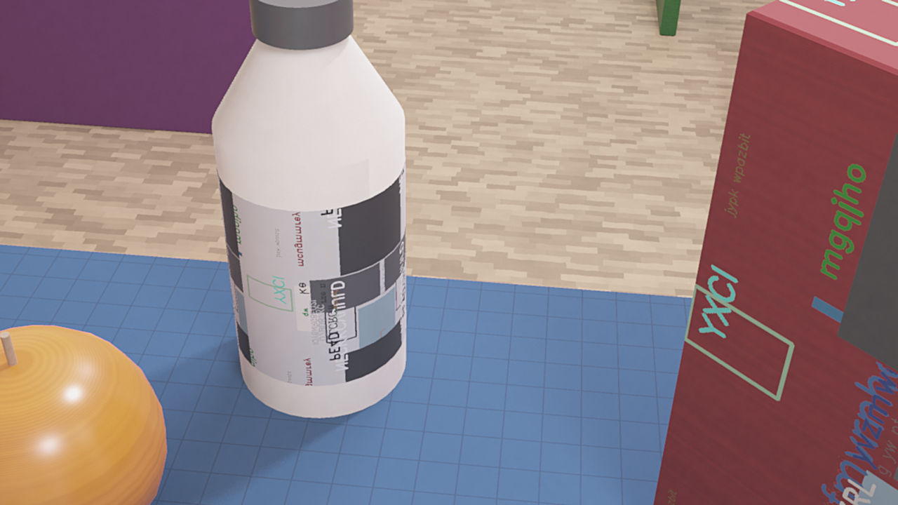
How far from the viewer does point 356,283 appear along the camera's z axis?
1.171 ft

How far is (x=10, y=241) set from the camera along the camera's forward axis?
1.573 meters

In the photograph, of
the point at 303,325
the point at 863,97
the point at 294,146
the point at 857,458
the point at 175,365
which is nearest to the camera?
the point at 863,97

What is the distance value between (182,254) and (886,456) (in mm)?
1379

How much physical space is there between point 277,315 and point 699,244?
1304 millimetres

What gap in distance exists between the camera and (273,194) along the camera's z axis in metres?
0.333

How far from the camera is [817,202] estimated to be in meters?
0.249

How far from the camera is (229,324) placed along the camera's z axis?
42.6 cm

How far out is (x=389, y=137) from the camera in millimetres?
340

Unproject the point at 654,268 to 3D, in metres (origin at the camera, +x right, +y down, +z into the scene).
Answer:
(0.284, 0.022, 1.552)

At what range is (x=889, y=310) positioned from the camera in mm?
245

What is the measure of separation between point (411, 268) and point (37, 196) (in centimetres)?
58.1

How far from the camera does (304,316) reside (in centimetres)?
36.0

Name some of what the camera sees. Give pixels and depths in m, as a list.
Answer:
- bottle (313, 213): 0.336 m

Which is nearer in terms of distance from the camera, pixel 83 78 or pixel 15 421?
pixel 15 421

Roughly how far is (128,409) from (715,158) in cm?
157.5

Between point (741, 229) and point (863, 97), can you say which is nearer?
point (863, 97)

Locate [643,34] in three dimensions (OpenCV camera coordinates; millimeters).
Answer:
(372, -418, 2150)
